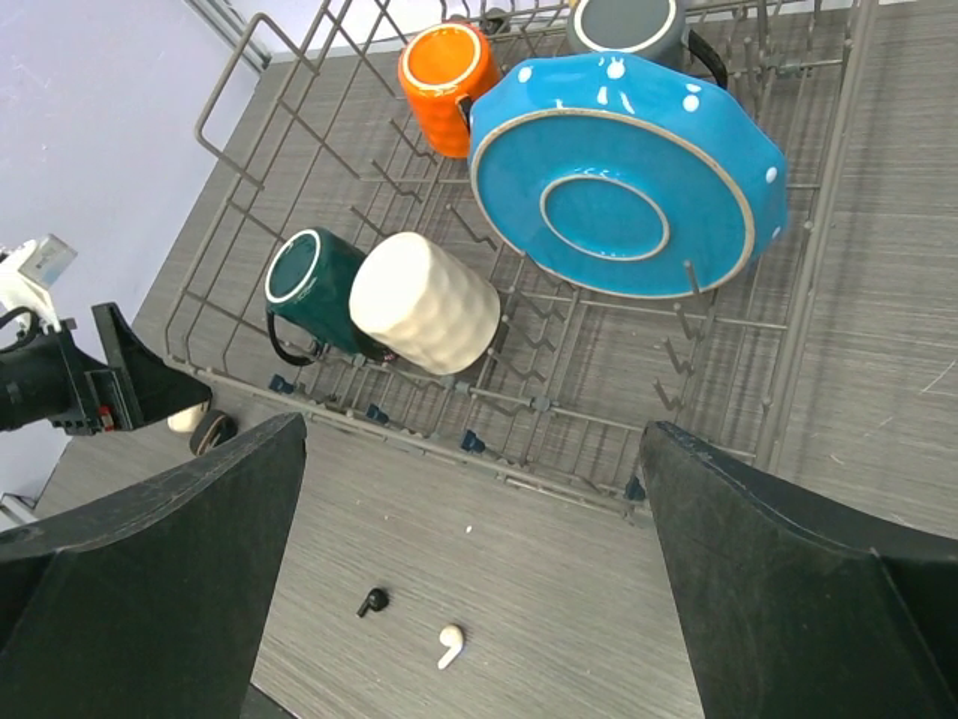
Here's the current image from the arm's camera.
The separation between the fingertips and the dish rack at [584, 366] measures 332 mm.
